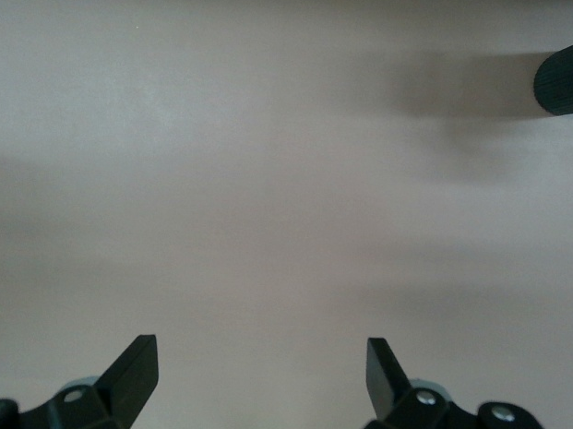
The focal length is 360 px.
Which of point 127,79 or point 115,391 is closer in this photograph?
point 115,391

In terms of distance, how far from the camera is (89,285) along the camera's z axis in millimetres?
616

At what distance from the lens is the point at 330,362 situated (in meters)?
0.62

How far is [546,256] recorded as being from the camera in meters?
0.58

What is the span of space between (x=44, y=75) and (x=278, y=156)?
38.9 cm

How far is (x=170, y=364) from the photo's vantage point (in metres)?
0.64

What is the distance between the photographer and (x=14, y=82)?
0.56 m

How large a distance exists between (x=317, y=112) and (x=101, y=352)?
56.3 cm

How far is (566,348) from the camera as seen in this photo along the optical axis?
60.6cm

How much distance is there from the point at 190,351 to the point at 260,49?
1.706ft

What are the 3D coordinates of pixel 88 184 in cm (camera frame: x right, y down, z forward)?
(-32.7, -5.0, 58.7)

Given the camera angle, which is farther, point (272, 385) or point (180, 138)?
point (272, 385)

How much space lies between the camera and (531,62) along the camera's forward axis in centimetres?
53.6

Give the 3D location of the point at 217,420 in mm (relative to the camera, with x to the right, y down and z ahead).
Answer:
(-127, 378, 649)

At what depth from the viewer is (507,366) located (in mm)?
615

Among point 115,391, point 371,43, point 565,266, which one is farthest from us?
point 565,266

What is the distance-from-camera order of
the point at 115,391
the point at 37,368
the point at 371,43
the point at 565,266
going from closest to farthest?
the point at 115,391, the point at 371,43, the point at 565,266, the point at 37,368

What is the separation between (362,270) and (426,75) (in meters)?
0.33

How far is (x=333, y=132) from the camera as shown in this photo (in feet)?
1.84

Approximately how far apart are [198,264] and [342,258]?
24.2 centimetres

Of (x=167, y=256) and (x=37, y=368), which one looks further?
(x=37, y=368)

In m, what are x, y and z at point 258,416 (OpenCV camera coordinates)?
(-0.050, 0.369, 0.646)

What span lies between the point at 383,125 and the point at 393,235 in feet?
0.59
